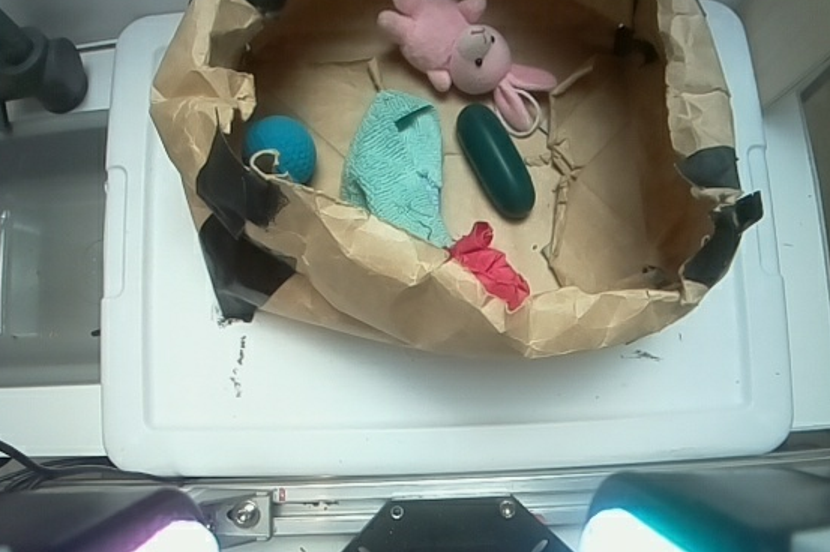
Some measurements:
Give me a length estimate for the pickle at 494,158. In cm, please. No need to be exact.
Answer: 7 cm
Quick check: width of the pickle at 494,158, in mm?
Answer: 27 mm
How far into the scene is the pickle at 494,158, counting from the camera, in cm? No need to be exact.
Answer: 28 cm
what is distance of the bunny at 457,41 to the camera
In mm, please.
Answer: 273 mm
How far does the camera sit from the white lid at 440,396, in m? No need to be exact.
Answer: 0.29 m
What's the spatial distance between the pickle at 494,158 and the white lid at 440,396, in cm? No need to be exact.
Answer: 14 cm
